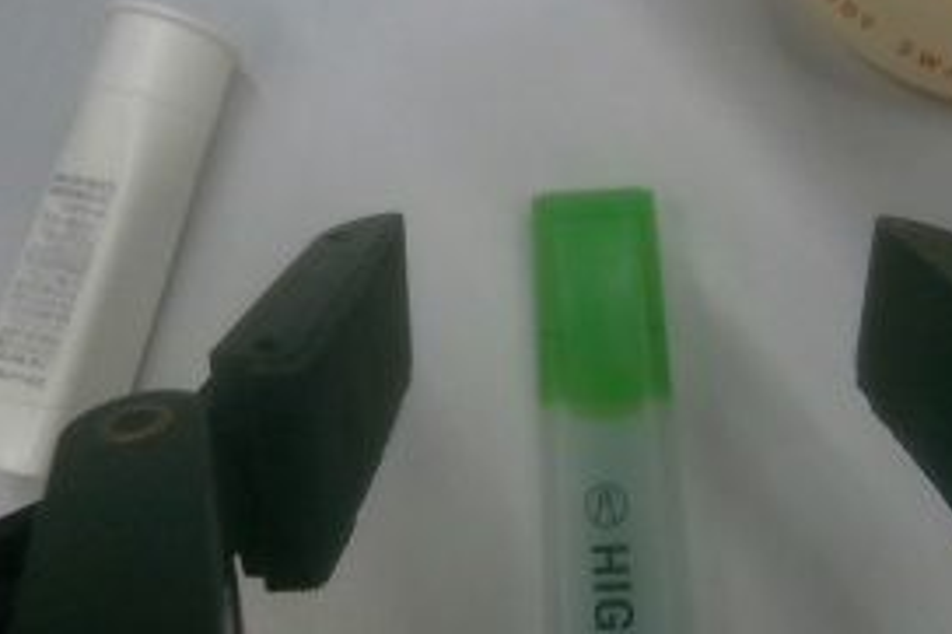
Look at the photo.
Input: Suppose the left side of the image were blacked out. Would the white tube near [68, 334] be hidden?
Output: yes
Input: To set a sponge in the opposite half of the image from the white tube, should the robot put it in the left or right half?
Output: right
